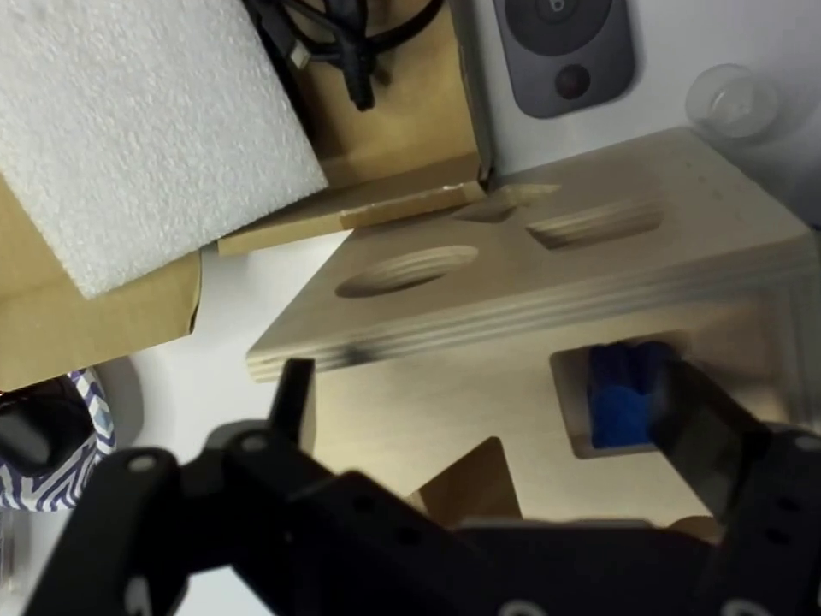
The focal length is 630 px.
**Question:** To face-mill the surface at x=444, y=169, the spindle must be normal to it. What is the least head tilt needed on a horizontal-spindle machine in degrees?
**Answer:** 4

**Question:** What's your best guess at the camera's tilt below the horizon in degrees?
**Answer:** 63

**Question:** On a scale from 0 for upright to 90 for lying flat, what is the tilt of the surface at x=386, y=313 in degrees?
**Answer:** 0

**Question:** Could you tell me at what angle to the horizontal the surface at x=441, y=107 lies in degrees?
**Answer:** 2

